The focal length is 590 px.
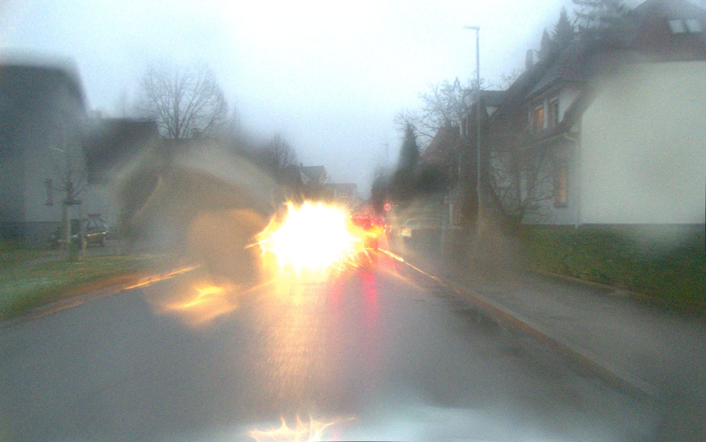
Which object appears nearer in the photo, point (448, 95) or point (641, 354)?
point (641, 354)

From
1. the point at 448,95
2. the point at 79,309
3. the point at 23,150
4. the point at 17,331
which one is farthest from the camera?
the point at 23,150

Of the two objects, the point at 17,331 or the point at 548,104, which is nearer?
the point at 17,331

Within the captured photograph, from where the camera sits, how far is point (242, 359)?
6680 millimetres

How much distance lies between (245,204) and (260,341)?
5805cm

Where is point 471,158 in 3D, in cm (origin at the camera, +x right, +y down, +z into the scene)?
(436, -215, 2294)

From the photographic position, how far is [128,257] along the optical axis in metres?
19.8

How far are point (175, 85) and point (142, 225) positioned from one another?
553 inches

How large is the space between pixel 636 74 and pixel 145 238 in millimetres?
33250

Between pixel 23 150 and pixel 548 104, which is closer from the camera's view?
pixel 548 104

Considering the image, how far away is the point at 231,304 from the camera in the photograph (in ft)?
34.8

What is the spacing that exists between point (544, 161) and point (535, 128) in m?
1.93

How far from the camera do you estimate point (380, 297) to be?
39.2 feet

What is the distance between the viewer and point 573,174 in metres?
23.0

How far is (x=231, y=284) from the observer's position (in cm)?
1428

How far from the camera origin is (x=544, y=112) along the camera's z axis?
26137mm

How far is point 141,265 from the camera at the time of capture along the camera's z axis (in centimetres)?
1746

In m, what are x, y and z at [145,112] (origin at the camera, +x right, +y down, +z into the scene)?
(-10.67, -4.96, 29.66)

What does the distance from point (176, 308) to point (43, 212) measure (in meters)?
23.4

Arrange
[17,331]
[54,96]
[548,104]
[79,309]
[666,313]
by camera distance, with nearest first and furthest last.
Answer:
1. [17,331]
2. [666,313]
3. [79,309]
4. [548,104]
5. [54,96]

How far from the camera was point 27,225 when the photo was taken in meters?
28.2

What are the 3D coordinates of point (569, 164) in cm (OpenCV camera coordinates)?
(828, -200, 2339)

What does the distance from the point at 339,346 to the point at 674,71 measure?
65.2ft
